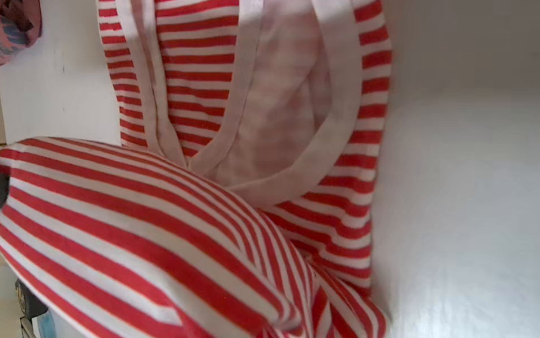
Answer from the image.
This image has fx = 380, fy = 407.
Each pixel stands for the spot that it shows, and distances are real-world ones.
### How far would I have to move to get from pixel [251, 3] to pixel [371, 232] in a straight line? Roughly is fine. Reply in plain English.
Around 11 cm.

### Note to self: check how much farther pixel [371, 232] is from the camera than pixel [452, 106]. Roughly is fine. Reply in plain English.
Roughly 3 cm.

### Say how far pixel [396, 311] is from pixel [463, 115]. Roughly is fine. Reply in plain English.
About 8 cm apart.

### What's the range from the camera to pixel [439, 163]? Roughly is fine. Reply in plain English.
I'd estimate 14 cm.

### Need the farther of pixel [463, 115] and pixel [396, 311] from the camera. Reply in plain English.
That's pixel [396, 311].

### How far is pixel [402, 254] from me, looking through this camera? Roughly is fine. Reply in plain English.
That's 16 cm.

